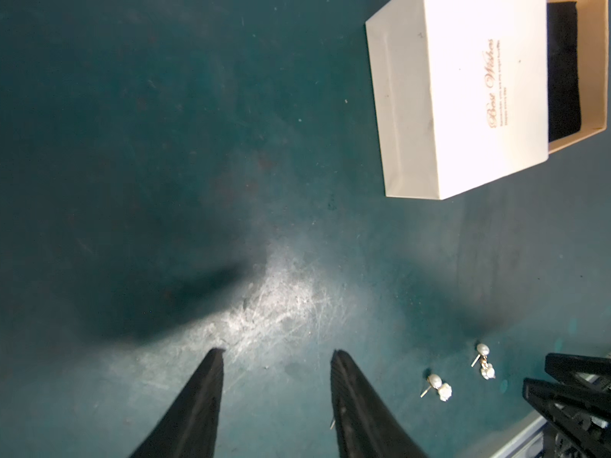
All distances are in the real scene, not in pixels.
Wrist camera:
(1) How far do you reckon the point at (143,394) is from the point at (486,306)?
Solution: 24.2 centimeters
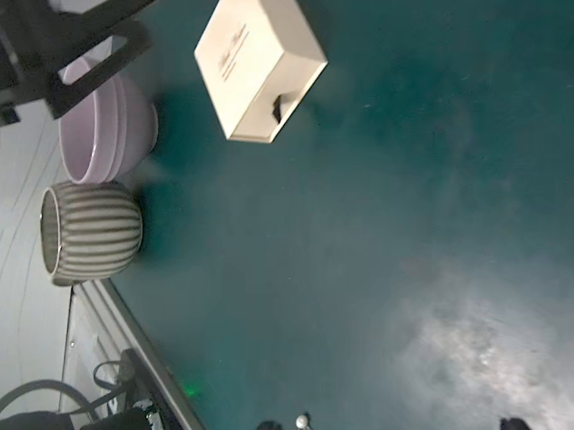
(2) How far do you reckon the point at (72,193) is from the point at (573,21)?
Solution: 45.8 centimeters
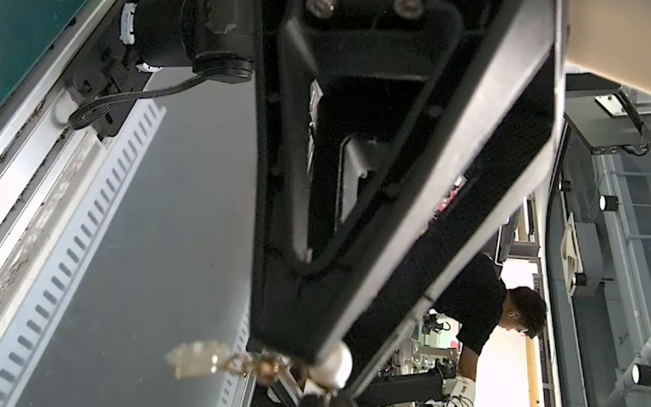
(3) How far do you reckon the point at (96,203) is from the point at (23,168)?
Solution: 7.8 centimeters
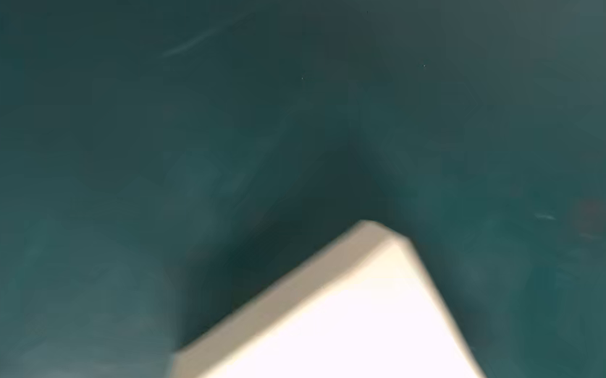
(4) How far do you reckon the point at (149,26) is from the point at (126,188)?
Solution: 4.8 centimeters
